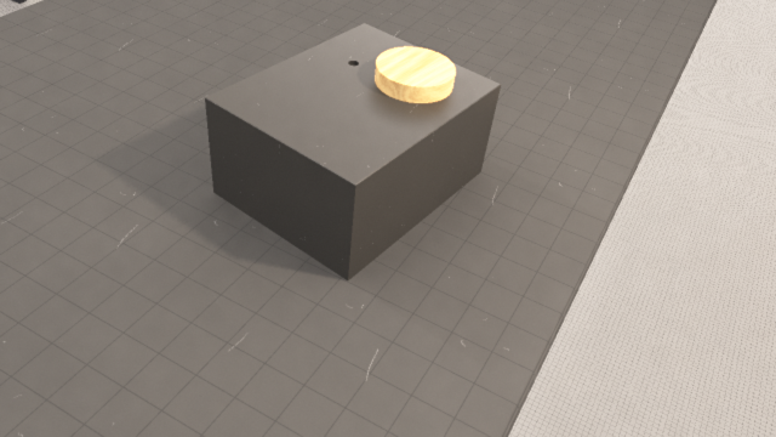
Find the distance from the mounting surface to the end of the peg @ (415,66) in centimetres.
1.1
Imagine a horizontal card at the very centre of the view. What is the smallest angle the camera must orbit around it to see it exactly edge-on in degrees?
41
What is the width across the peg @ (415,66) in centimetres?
4.8
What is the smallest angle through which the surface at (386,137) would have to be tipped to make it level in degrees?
0
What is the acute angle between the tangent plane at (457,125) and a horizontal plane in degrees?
90
